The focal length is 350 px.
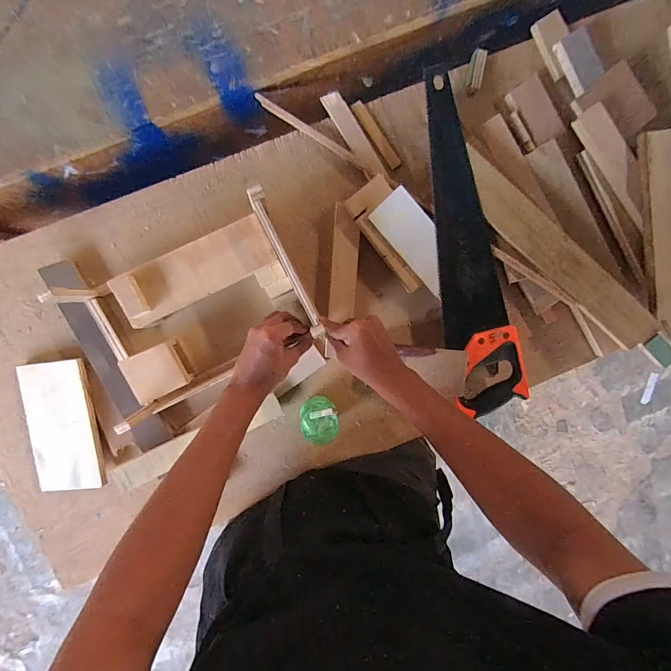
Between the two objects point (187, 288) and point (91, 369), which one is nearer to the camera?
point (187, 288)

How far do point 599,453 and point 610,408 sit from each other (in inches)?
7.79

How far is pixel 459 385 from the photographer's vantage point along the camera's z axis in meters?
0.538

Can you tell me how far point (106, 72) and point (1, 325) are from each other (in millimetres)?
392

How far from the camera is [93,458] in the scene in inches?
20.35

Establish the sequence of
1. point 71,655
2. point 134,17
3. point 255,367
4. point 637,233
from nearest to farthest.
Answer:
1. point 71,655
2. point 255,367
3. point 134,17
4. point 637,233

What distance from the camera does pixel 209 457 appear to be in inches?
14.69

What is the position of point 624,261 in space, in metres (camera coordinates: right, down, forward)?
(0.468, -0.120, 0.565)

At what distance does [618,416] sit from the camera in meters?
1.446

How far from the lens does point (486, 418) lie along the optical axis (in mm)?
1412

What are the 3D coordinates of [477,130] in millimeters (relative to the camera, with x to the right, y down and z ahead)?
(222, -320, 546)

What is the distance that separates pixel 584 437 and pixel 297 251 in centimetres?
154.3

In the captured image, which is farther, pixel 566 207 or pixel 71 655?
pixel 566 207

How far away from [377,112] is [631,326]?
510 mm

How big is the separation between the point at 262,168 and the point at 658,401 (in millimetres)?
1767

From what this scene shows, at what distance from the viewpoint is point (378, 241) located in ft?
1.742

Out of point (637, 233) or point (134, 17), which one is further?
point (637, 233)

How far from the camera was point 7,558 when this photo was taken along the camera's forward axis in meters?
1.305

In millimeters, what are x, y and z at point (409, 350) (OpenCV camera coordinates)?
(115, 23, 543)

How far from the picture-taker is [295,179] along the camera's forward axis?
0.534 metres

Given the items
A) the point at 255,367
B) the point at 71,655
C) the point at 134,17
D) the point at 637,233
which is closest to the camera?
the point at 71,655

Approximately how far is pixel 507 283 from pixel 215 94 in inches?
20.51

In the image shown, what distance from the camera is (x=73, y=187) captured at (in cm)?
56.1
